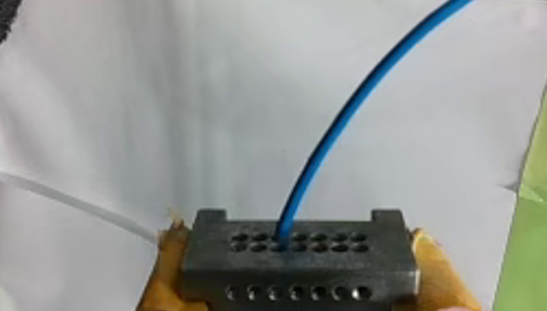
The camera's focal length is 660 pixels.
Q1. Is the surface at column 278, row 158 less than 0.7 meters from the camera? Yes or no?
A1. yes

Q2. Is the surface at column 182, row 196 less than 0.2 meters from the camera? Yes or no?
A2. no

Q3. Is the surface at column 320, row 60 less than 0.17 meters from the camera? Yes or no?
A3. no

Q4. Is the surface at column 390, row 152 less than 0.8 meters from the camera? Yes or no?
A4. yes

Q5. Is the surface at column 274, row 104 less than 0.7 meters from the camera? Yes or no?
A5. yes

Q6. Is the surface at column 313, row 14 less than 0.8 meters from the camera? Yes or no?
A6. yes

